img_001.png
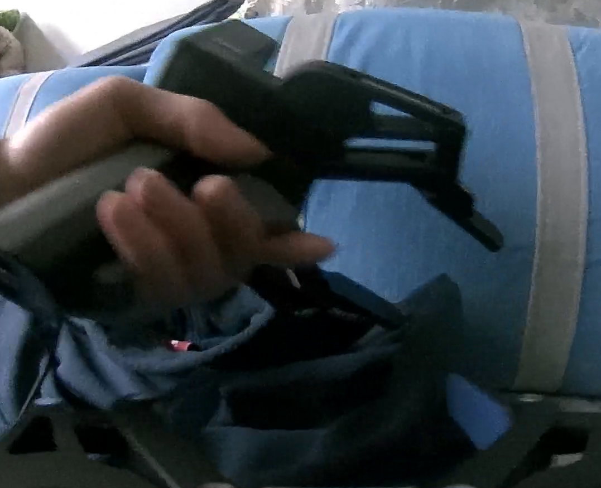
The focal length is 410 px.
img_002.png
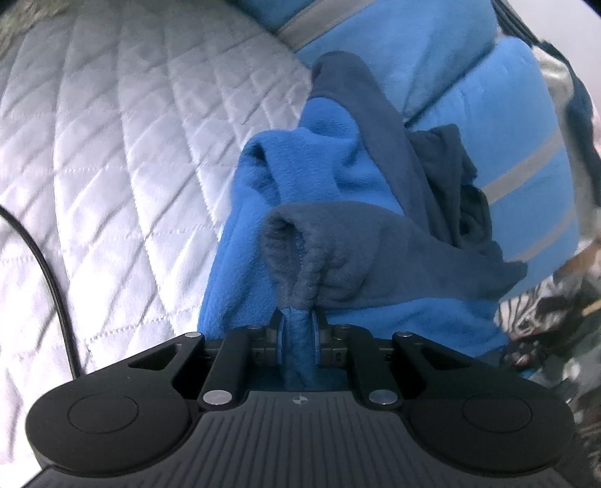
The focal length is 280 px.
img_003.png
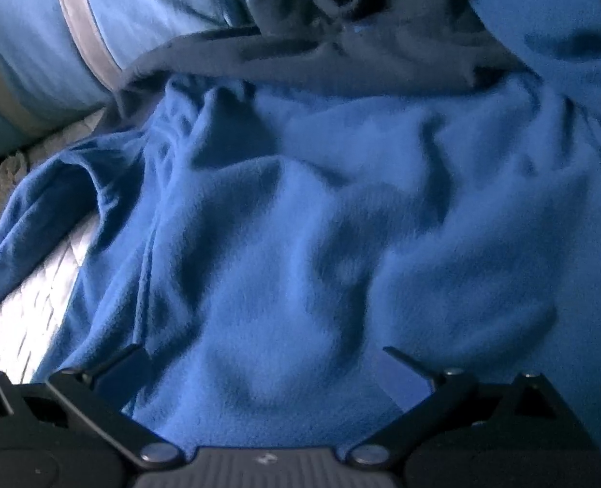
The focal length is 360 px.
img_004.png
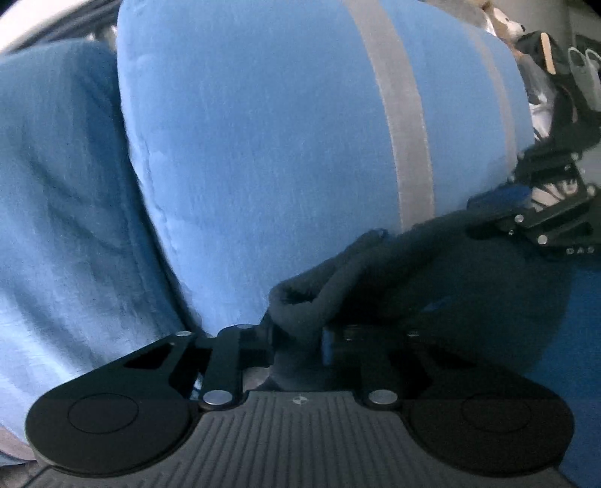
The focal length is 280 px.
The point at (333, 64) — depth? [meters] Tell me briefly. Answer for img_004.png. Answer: Close to 0.186 m.
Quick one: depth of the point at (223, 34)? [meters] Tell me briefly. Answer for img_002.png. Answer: About 0.215 m.
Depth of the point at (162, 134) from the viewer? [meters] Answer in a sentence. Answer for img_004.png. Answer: The point at (162, 134) sits about 0.153 m away.
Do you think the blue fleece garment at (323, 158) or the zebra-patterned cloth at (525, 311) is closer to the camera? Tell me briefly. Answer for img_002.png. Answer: The blue fleece garment, I think.
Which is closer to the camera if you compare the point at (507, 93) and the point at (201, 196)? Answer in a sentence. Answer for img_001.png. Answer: The point at (201, 196) is closest.
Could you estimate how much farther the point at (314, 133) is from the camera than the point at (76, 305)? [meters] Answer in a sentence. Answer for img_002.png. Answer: I'd say 0.095 m.
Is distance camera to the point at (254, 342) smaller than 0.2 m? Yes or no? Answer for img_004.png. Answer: Yes.
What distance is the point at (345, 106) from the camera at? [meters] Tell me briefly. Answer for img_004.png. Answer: Around 0.196 m.
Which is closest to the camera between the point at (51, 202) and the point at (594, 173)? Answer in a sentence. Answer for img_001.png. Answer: Pretty sure it's the point at (51, 202).
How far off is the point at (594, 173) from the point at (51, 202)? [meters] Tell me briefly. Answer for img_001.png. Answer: Approximately 0.331 m.
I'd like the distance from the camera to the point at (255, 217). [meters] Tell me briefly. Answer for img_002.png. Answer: Somewhere near 0.148 m.
